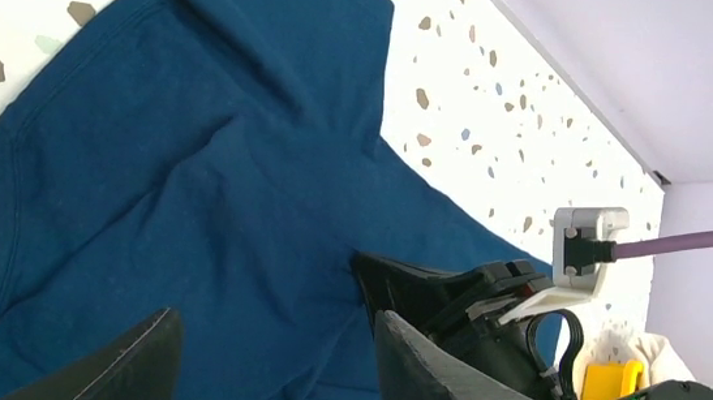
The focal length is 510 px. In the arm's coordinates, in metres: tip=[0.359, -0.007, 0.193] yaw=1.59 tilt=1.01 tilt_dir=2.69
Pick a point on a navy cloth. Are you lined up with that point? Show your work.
Navy cloth: pixel (196, 164)
Where the gripper would land, going straight down: (105, 279)
Error right in the picture ≈ 0.056 m
Error up in the picture ≈ 0.071 m
Picture right, in the arm's axes = (cos(yaw), sin(yaw)) = (cos(1.59), sin(1.59)) = (-0.019, 1.000)
Picture up, in the arm's axes = (-sin(yaw), cos(yaw)) = (-1.000, -0.019)
Move = error right × picture right + error up × picture up = 0.056 × (-0.019, 1.000) + 0.071 × (-1.000, -0.019) = (-0.072, 0.055) m
New position = tip + move = (0.359, -0.007) + (-0.072, 0.055) = (0.287, 0.048) m
Distance to move = √((-0.072)² + 0.055²) = 0.091 m
Lined up (within 0.02 m)? 0.091 ≥ 0.02, so no
